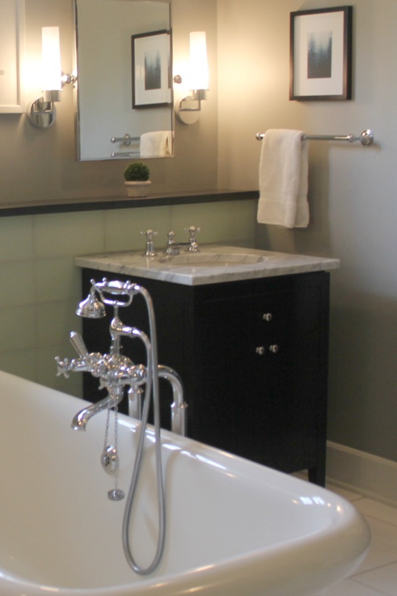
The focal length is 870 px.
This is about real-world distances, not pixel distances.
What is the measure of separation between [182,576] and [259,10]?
2667mm

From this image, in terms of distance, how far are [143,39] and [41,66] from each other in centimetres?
48

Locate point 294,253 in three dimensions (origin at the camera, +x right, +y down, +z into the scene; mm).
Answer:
(388, -181, 3521)

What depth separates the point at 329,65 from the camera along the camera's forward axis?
3.23 metres

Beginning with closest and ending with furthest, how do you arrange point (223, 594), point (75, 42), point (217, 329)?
point (223, 594)
point (217, 329)
point (75, 42)

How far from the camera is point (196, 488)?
2.01 meters

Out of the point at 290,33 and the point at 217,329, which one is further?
the point at 290,33

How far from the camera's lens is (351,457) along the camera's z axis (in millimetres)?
3346

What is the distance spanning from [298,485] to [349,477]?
5.21ft

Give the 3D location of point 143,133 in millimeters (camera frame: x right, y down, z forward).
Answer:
(-219, -662, 3512)

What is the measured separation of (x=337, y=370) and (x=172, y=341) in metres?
0.85

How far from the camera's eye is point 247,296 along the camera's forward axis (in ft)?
9.36

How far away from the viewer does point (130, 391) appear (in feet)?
7.39

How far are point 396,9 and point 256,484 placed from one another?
187cm

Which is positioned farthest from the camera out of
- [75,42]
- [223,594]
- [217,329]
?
[75,42]

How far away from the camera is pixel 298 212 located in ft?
11.0

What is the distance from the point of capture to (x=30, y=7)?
317cm

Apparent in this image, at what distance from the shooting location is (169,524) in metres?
2.08

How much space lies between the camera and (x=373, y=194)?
125 inches

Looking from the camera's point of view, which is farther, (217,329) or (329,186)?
(329,186)

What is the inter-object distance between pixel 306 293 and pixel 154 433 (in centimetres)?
105

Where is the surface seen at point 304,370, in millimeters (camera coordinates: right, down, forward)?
(369, 252, 3051)
